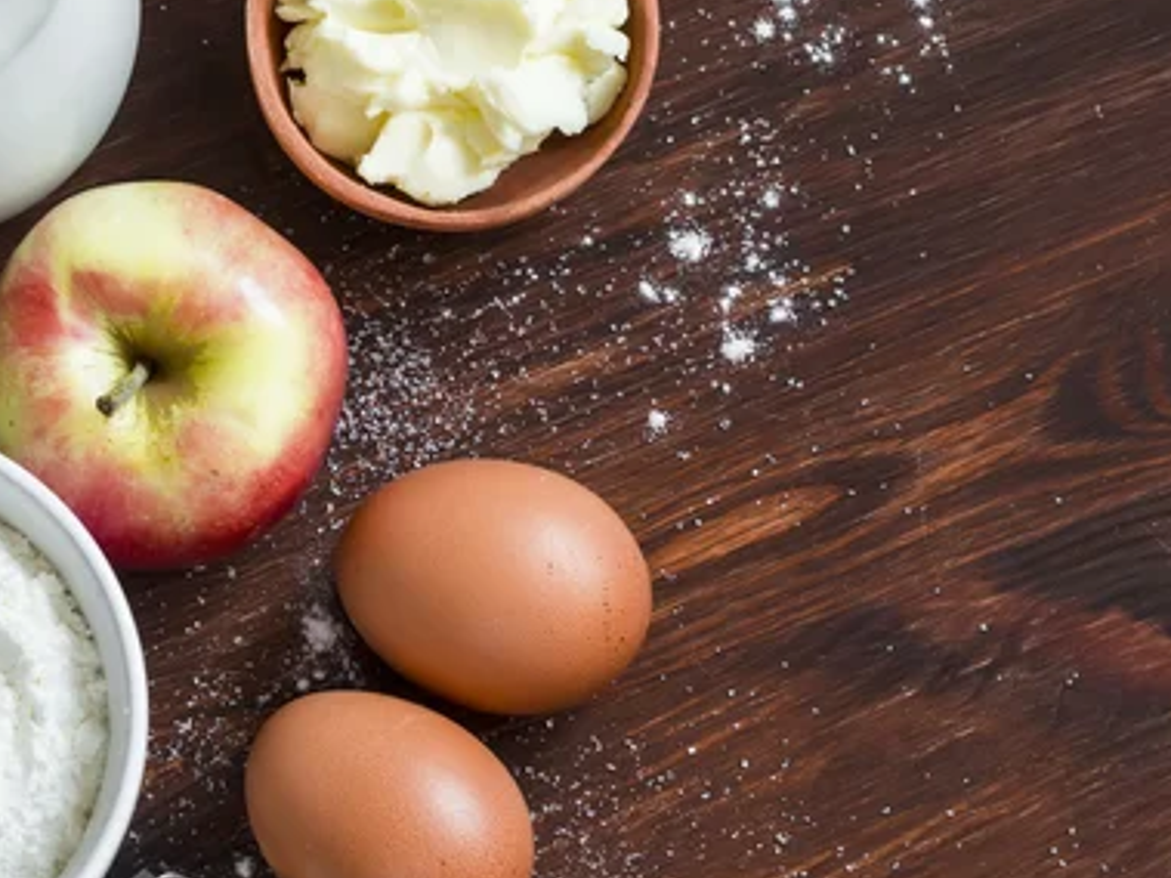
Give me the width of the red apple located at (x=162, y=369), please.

68 mm.

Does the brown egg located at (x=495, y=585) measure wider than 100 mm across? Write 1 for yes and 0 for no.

0

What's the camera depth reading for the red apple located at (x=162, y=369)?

634 mm.

